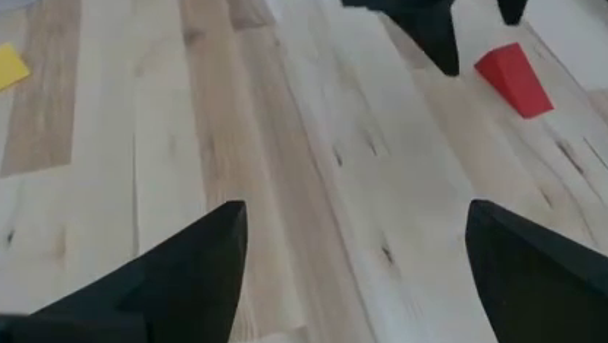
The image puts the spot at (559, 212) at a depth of 12 in.
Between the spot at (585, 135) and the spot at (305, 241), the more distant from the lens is the spot at (585, 135).
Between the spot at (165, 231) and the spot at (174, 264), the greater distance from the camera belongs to the spot at (165, 231).
